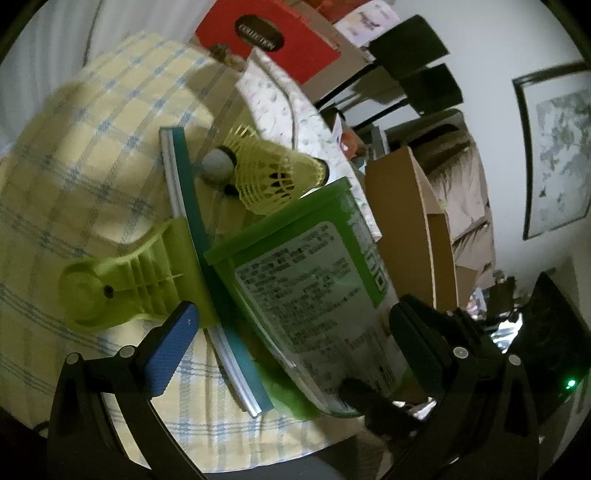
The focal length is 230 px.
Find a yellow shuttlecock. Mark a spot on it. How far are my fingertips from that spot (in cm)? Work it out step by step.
Where the fingertips would meet: pixel (293, 297), depth: about 13.1 cm
Yellow shuttlecock: pixel (273, 174), depth: about 14.8 cm
Ahead = object depth - fingertip depth = 14.8 - 13.1 = 1.7 cm
Right of the fingertips: about -1.3 cm
Down from the fingertips: about -7.8 cm
Straight-line distance = sqrt(ahead^2 + right^2 + down^2) = sqrt(1.7^2 + (-1.3)^2 + (-7.8)^2) = 8.1 cm
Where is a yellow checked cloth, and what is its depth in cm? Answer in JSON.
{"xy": [113, 199], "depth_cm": 11.0}
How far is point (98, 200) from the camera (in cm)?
10.2
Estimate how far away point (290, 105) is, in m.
0.162
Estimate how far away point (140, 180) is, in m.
0.125
